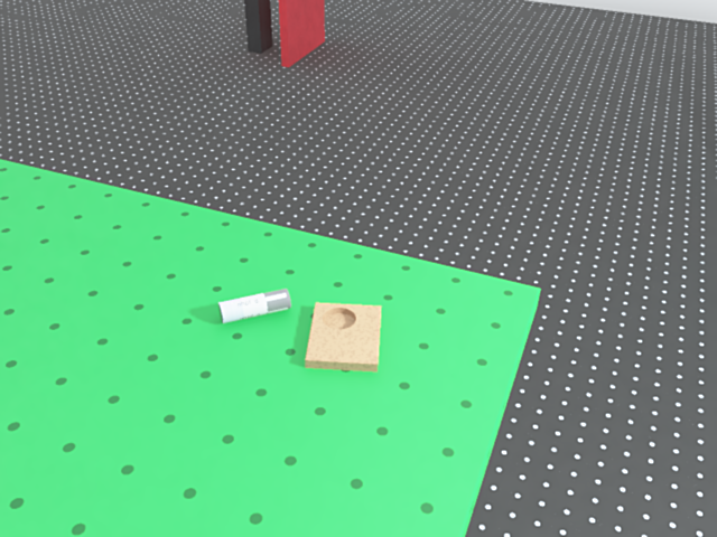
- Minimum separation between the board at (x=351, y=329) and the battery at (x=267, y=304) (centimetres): 2.4 cm
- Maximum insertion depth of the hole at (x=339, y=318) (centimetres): 0.7 cm
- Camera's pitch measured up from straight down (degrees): 54°
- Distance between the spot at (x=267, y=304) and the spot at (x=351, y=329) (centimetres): 8.9 cm
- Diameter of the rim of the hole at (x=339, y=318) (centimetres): 3.3 cm
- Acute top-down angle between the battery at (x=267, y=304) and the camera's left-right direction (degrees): 21°
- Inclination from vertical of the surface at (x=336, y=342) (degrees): 90°
